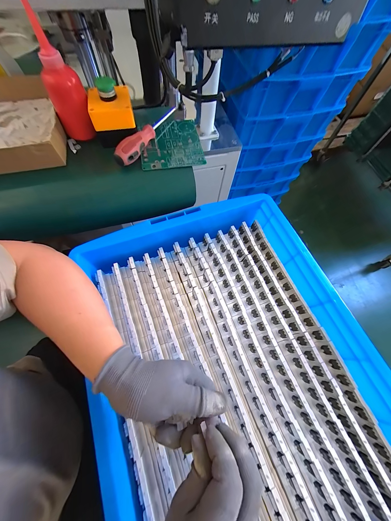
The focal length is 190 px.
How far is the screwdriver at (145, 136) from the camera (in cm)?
37.4
